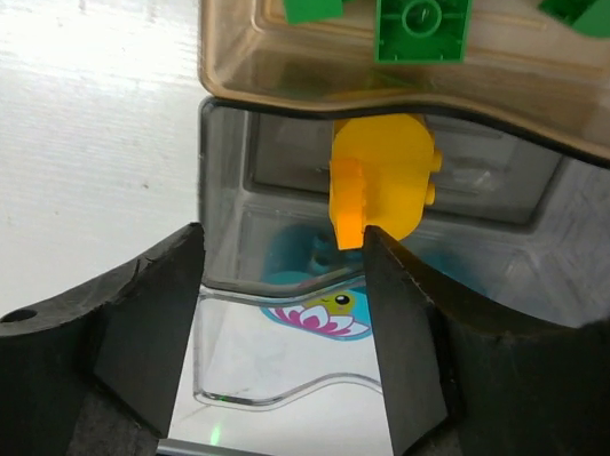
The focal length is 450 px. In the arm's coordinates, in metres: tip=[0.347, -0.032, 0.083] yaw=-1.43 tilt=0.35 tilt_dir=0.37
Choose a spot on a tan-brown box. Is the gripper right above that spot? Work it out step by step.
Tan-brown box: pixel (266, 56)
Spot straight below the gripper: (300, 141)
Gap right in the image ≈ -0.012 m
Gap up in the image ≈ 0.043 m
Image right, in the arm's axes = (cos(yaw), sin(yaw)) = (cos(-1.43), sin(-1.43)) = (0.140, -0.990)
Image up, in the arm's axes = (-sin(yaw), cos(yaw)) = (0.990, 0.140)
Move = gap right × image right + gap up × image up = -0.012 × (0.140, -0.990) + 0.043 × (0.990, 0.140) = (0.041, 0.018) m
New position = tip + move = (0.347, -0.032) + (0.041, 0.018) = (0.388, -0.014) m
Length of the move = √(0.041² + 0.018²) = 0.045 m
Lined up (within 0.02 m)? 0.045 ≥ 0.02, so no
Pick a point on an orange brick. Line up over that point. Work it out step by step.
Orange brick: pixel (382, 180)
Spot straight below the gripper: (300, 141)
Gap right in the image ≈ 0.035 m
Gap up in the image ≈ 0.001 m
Image right, in the arm's axes = (cos(yaw), sin(yaw)) = (cos(-1.43), sin(-1.43)) = (0.140, -0.990)
Image up, in the arm's axes = (-sin(yaw), cos(yaw)) = (0.990, 0.140)
Move = gap right × image right + gap up × image up = 0.035 × (0.140, -0.990) + 0.001 × (0.990, 0.140) = (0.006, -0.035) m
New position = tip + move = (0.347, -0.032) + (0.006, -0.035) = (0.353, -0.067) m
Length of the move = √(0.006² + (-0.035)²) = 0.036 m
Lined up to begin with (within 0.02 m)? 0.036 ≥ 0.02, so no
